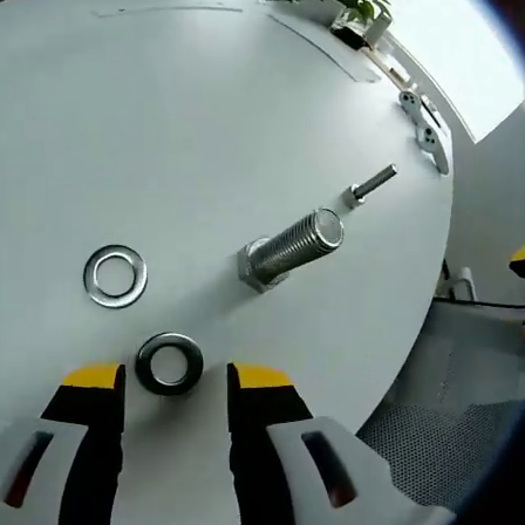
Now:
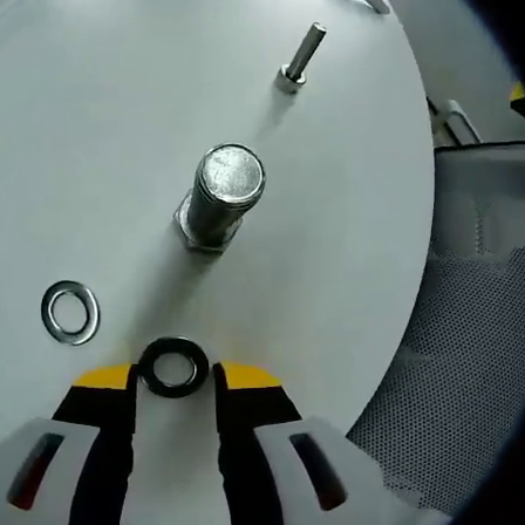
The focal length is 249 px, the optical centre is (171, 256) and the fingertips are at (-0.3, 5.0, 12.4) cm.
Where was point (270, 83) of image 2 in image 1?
[337, 193]
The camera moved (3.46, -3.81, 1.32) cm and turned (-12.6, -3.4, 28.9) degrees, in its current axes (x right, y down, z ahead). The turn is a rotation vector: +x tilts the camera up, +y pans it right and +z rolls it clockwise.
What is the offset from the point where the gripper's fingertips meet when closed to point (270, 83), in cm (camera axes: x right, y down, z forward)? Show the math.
Match in image 1: (337, 193)
Lens distortion: large, but it mostly cancels out here
With the camera's turn undone = (337, 193) rotated by (12.6, 3.4, -28.9) degrees = (306, 36)
Shift in y = 36 − 83 = -47 px
Pixels from centre = 36 − 256 = -220 px
Depth = (focal length × move down − pixels from centre × move ahead) ÷ shift = (249 × (-3.81) − (-220) × 1.32) ÷ (-47) = (-948.69 − (-290.4)) ÷ (-47) = -658.29 ÷ (-47) = 14.0 cm
Right of the camera ≈ 7.3 cm
Down from the camera ≈ -12.7 cm
From the fingertips = (right, down, depth) − fingertips = (7.3, -12.7, 14.0) − (-0.3, 5.0, 12.4) = (7.6, -17.7, 1.6) cm
Would closing now pinch that exact spot? no
